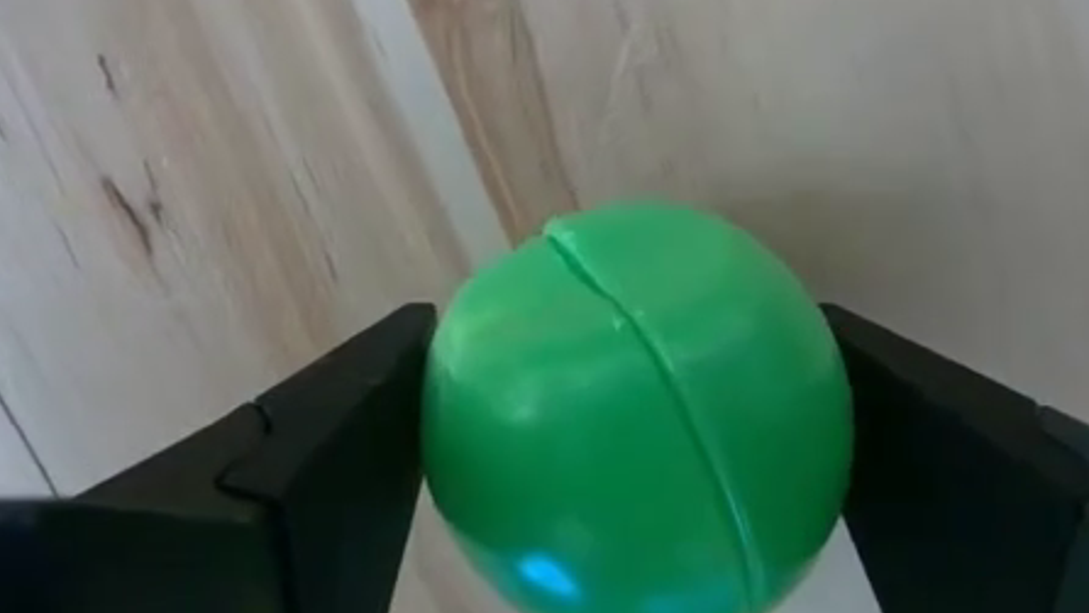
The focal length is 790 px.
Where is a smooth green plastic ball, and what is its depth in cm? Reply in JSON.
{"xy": [636, 418], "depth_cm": 8.0}
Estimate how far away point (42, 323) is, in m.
0.123
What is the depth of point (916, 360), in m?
0.086
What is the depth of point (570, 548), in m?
0.080
